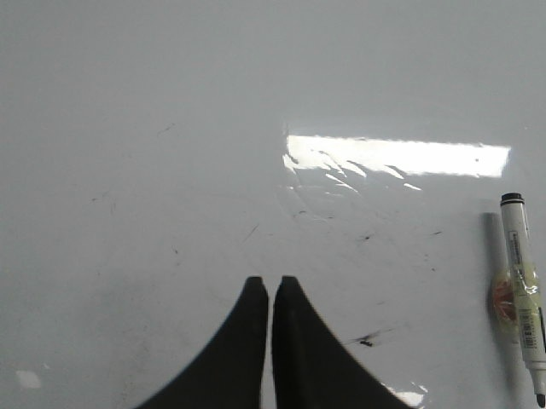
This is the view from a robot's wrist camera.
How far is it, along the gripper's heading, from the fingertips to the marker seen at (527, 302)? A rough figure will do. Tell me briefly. The marker seen at (527, 302): 135 millimetres.
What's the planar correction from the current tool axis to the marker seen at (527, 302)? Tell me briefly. Move 169 millimetres to the right and 97 millimetres down.
